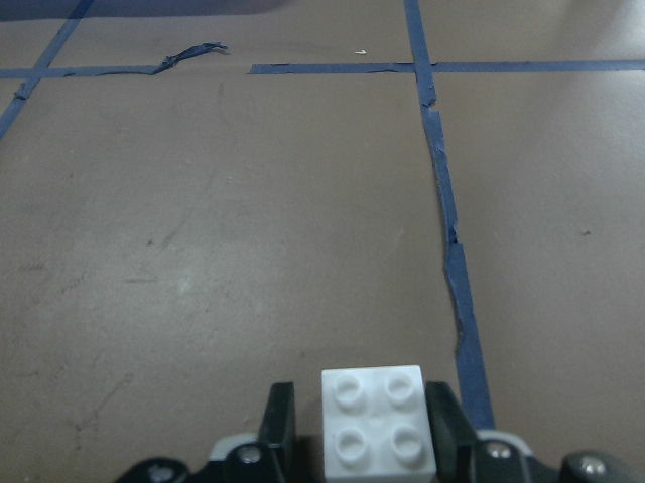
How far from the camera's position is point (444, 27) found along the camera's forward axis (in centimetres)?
31.0

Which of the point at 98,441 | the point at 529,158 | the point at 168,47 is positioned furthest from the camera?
the point at 168,47

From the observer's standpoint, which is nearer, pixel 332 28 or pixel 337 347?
pixel 337 347

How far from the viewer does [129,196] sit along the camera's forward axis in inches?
8.96

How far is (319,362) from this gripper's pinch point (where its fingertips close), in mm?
23

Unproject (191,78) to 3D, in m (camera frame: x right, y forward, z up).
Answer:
(-0.081, 0.285, 0.099)

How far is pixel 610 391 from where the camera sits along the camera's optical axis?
164 millimetres

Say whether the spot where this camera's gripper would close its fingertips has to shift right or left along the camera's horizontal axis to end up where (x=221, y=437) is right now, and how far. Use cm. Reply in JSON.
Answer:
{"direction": "left", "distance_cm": 4.7}

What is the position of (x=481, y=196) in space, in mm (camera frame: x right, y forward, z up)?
(73, 220, 21)

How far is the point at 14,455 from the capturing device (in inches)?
6.21

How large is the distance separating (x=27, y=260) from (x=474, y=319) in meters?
0.19

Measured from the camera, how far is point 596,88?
0.27 meters

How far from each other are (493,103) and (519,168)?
5.2 centimetres

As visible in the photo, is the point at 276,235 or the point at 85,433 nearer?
the point at 85,433

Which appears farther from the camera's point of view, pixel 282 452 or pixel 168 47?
pixel 168 47

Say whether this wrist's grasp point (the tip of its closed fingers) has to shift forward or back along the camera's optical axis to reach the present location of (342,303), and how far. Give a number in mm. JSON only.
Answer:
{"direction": "forward", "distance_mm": 28}

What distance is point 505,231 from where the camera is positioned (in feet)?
0.68

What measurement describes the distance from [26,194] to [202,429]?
6.06 inches

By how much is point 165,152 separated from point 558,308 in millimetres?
200

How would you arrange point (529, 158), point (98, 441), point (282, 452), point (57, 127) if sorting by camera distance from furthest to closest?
1. point (57, 127)
2. point (529, 158)
3. point (98, 441)
4. point (282, 452)

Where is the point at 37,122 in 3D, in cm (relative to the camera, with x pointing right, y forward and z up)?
(-16.3, 26.5, 6.8)

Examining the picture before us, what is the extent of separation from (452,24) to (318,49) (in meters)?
0.09

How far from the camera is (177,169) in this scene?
0.24m

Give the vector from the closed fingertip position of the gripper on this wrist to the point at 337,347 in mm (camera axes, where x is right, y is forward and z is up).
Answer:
(-7, 17, 17)

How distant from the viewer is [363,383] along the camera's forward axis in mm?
143

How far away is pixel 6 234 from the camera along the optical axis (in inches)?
8.50

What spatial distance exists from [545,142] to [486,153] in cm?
3.3
